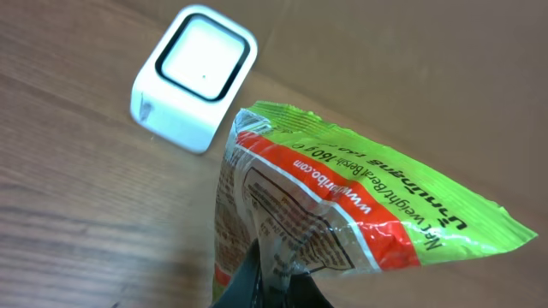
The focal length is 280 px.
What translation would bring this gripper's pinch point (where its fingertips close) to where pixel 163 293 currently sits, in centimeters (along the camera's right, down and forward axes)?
(-9.3, 8.8, 14.5)

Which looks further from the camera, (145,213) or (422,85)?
(422,85)

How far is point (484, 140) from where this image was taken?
406 millimetres

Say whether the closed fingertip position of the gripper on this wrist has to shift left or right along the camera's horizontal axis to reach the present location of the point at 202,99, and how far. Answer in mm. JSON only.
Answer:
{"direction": "left", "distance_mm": 66}

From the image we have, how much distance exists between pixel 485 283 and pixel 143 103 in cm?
49.0

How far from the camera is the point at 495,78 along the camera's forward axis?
0.329m

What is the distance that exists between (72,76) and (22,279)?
0.660ft

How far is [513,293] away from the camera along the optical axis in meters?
0.387

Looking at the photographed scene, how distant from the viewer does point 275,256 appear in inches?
2.95

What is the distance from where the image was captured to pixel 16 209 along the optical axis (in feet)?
0.752

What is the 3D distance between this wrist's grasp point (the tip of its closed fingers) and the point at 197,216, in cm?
20.2

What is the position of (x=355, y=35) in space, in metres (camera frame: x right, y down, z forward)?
(0.101, -0.141, 0.331)

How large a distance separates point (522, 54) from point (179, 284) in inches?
16.71

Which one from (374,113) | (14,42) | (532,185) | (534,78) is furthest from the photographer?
(532,185)

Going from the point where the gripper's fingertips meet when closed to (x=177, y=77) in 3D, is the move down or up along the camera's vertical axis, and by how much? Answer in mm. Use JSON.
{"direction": "up", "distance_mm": 107}

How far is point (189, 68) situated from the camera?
0.270m

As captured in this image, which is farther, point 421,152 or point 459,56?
point 421,152

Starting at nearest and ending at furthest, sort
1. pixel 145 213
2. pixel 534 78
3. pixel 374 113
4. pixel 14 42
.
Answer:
pixel 145 213
pixel 14 42
pixel 534 78
pixel 374 113

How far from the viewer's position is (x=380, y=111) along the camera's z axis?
1.356ft

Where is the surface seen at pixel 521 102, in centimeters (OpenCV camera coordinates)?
(31.3, -6.3, 34.4)

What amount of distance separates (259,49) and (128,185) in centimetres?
23.9

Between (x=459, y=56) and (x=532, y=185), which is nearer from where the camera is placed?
(x=459, y=56)

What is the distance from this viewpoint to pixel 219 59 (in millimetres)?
279

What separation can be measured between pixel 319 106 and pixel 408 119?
132 mm

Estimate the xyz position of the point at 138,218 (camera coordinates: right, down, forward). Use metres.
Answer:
(-0.125, 0.062, 0.259)

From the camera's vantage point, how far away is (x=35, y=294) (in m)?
0.210

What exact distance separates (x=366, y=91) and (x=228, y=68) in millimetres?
211
